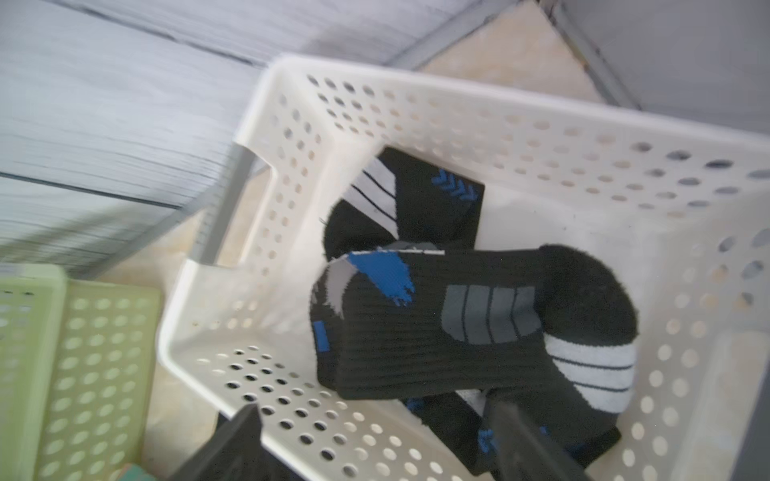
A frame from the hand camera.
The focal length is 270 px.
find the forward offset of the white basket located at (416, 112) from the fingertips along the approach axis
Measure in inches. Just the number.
5.0
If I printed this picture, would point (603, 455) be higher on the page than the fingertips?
no
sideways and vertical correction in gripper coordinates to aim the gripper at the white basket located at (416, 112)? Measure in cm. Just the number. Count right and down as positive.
[2.2, -8.7]
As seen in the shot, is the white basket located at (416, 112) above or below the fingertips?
above
